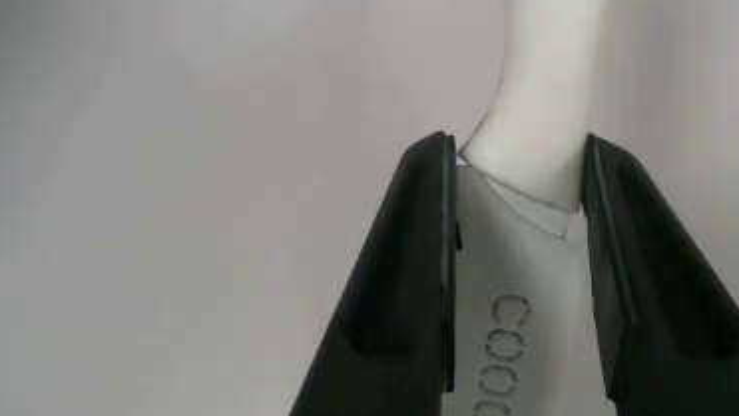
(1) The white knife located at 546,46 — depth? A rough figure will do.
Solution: 0.11 m
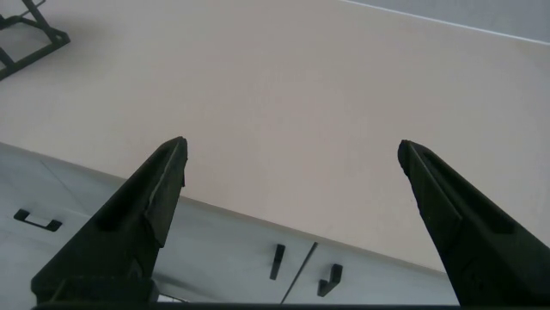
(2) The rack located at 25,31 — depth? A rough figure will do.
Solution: 0.47 m
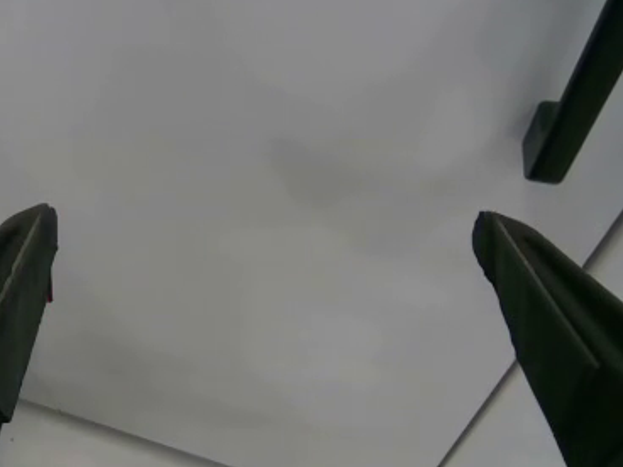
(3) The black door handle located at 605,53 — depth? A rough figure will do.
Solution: 0.17 m
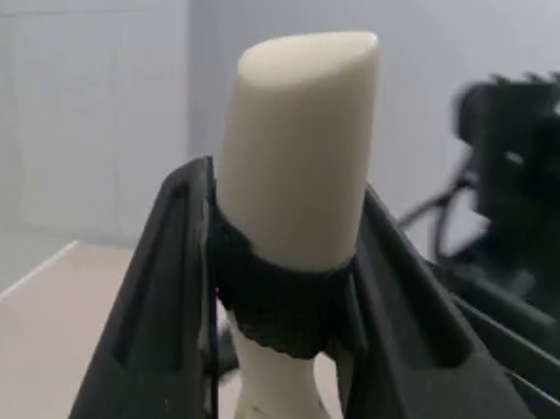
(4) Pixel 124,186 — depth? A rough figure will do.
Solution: 1.29 m
